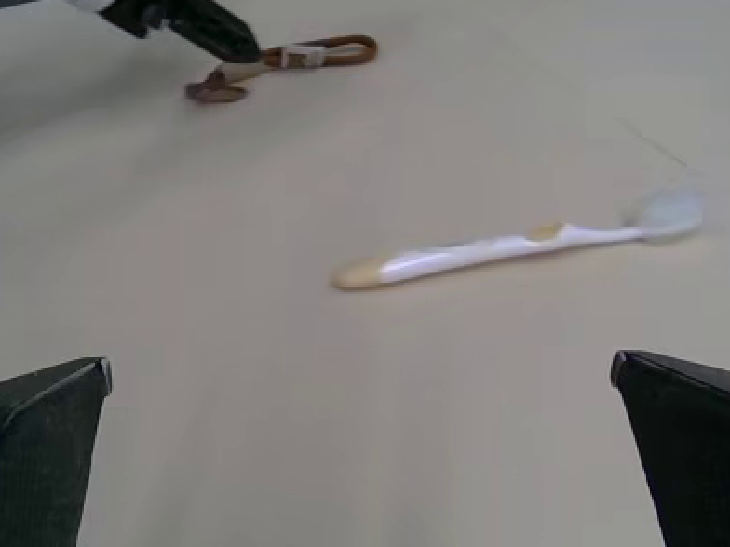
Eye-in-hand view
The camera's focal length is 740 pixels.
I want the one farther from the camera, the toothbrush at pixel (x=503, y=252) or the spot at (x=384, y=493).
The toothbrush at pixel (x=503, y=252) lies farther out.
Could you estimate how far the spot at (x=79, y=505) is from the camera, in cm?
That's 8.7 cm.
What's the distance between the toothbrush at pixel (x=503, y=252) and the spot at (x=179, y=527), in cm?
18.8 cm
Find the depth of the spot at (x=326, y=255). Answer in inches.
It's 14.2 in away.
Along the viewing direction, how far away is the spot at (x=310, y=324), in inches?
Roughly 12.8 in.
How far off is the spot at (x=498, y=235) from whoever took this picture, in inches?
Somewhere near 14.3 in.
